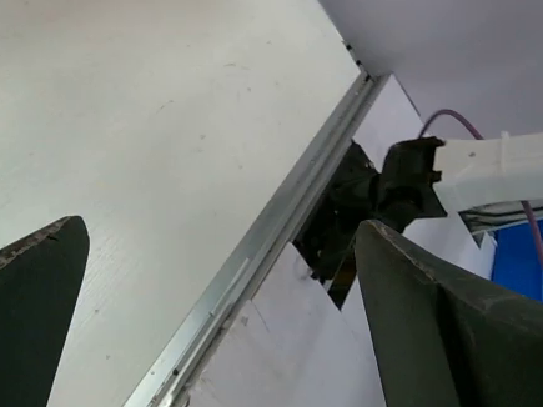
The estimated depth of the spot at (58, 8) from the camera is 0.41 m.
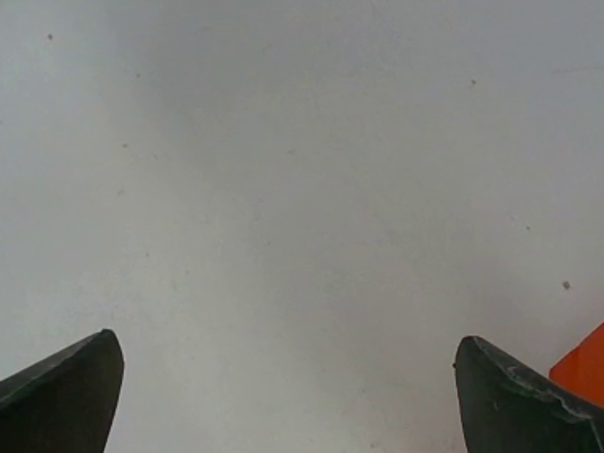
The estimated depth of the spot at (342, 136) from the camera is 0.57 m.
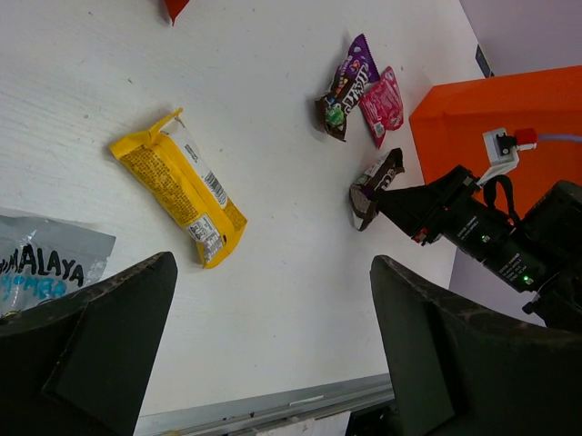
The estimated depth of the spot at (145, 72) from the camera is 0.27 m.
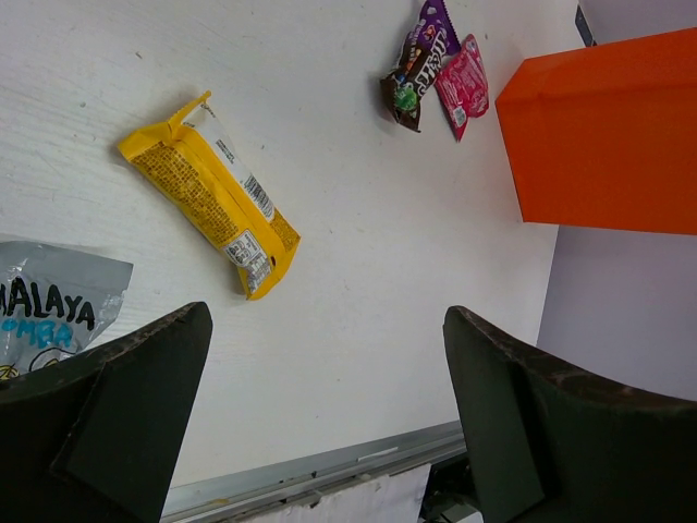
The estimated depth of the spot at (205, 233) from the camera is 0.27 m.
